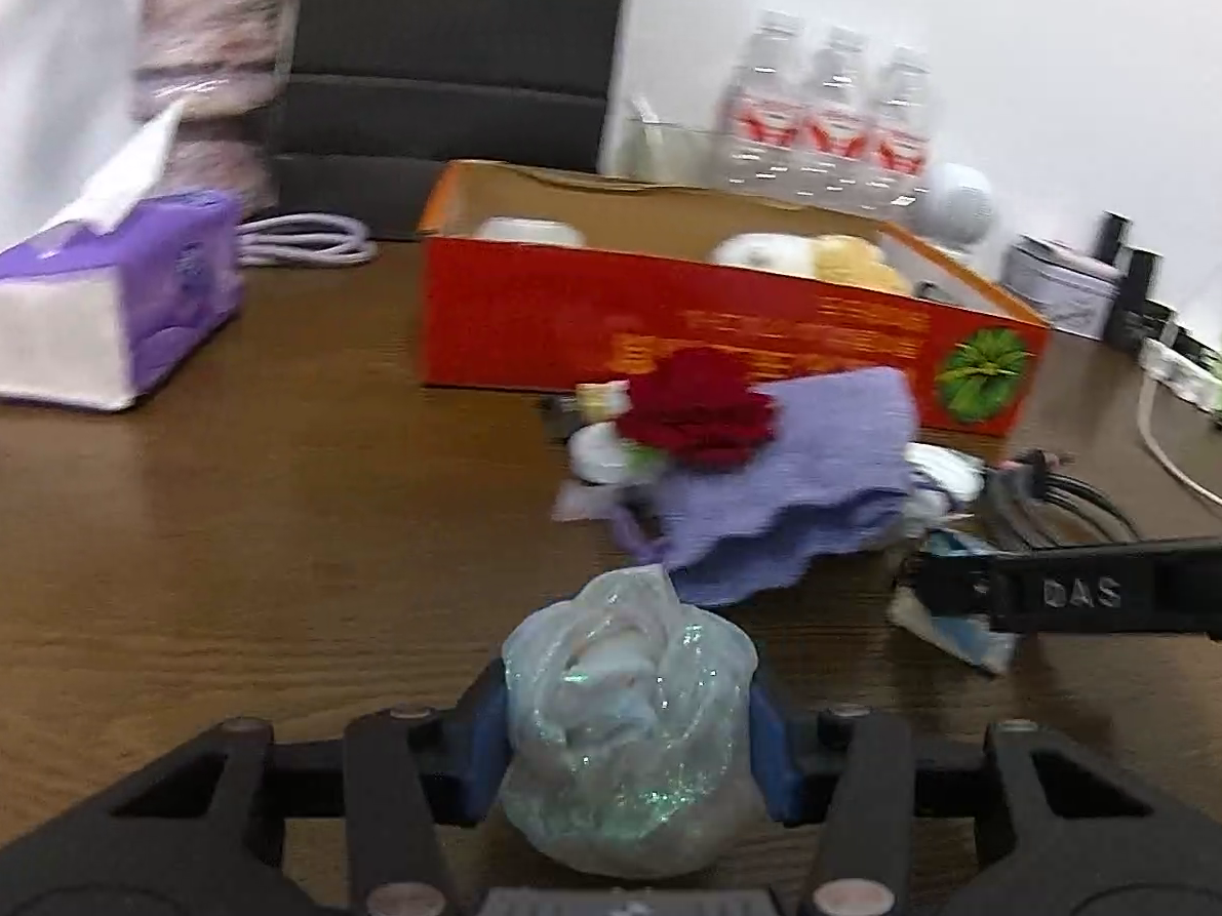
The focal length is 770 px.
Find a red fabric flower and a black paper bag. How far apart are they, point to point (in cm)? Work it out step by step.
Red fabric flower: at (700, 417), depth ≈ 26.8 cm
Black paper bag: at (457, 17), depth ≈ 46.2 cm
Gap in the image plane ≈ 34.5 cm
Depth gap = 46.2 - 26.8 = 19.4 cm
Distance = √(gap in the image plane² + depth gap²) = √(34.5² + 19.4²) = 39.6 cm
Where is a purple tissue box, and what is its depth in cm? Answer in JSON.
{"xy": [103, 303], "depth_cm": 24.6}
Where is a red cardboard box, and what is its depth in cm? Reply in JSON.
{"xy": [718, 325], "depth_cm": 33.4}
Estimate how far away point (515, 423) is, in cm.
31.8
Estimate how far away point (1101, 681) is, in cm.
22.8
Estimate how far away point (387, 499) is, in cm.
25.7
